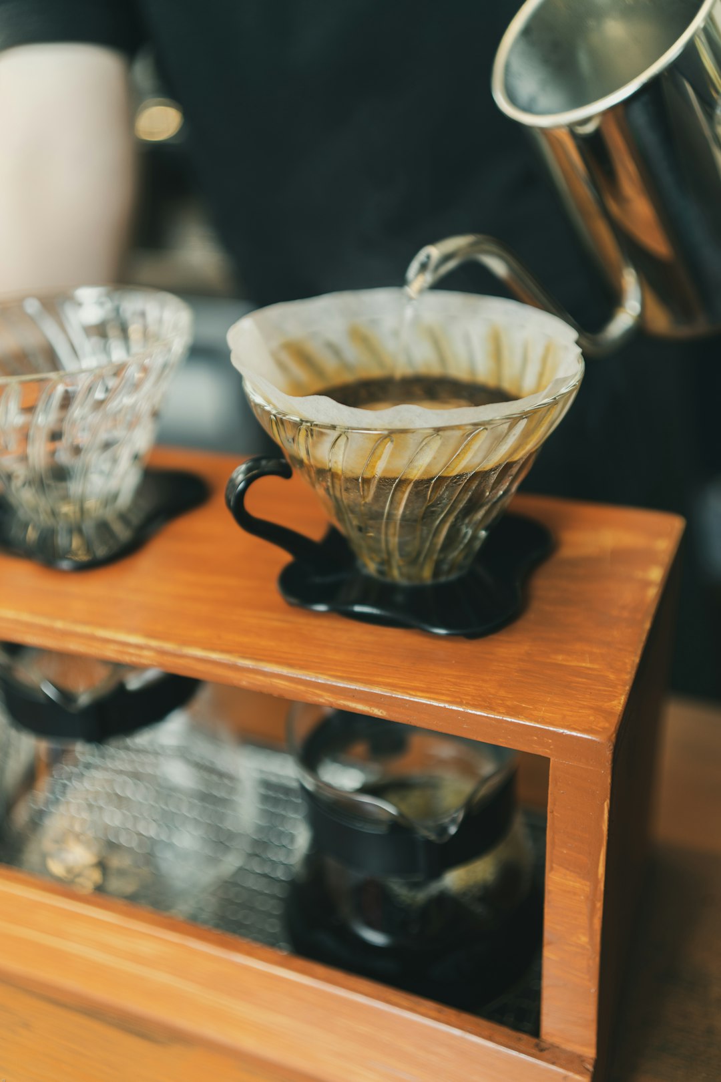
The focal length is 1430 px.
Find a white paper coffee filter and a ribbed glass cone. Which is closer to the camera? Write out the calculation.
White paper coffee filter: at (403, 347), depth ≈ 52.5 cm
Ribbed glass cone: at (410, 448), depth ≈ 44.4 cm
Compare the depths: 44.4 < 52.5
Answer: ribbed glass cone
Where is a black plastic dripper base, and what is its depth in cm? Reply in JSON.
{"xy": [427, 602], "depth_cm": 49.1}
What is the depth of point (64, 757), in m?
0.636
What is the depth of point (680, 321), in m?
0.593
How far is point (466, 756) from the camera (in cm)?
57.6
